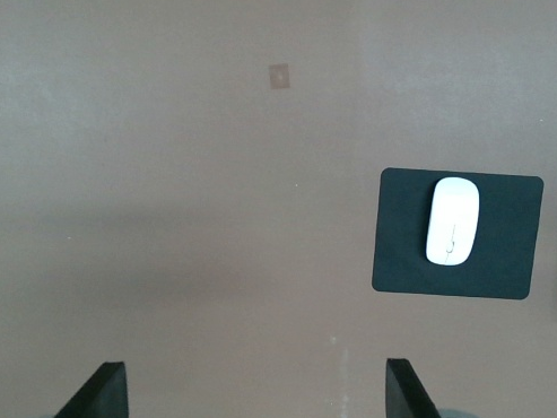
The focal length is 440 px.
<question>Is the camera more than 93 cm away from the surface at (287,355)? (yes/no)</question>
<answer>No.</answer>
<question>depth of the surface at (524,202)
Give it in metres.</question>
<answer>Roughly 0.547 m.</answer>
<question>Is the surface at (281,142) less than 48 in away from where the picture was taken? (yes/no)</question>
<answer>Yes.</answer>
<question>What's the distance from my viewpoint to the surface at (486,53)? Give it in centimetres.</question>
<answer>Around 52.2 cm.</answer>
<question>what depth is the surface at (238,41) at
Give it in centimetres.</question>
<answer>Estimated at 53.4 cm.</answer>
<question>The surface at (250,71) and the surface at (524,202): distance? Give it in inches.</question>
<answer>About 15.1 in apart.</answer>
